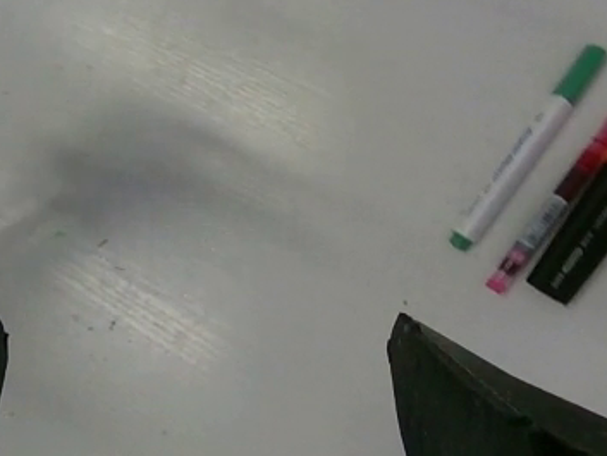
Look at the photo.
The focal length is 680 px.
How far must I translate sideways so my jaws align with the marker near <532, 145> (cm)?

right by 16.9 cm

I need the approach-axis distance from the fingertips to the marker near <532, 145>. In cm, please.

19.0 cm

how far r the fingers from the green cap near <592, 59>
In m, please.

0.301 m

